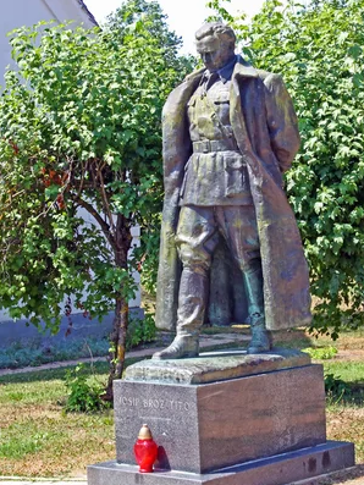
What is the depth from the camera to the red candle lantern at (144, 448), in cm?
673.0
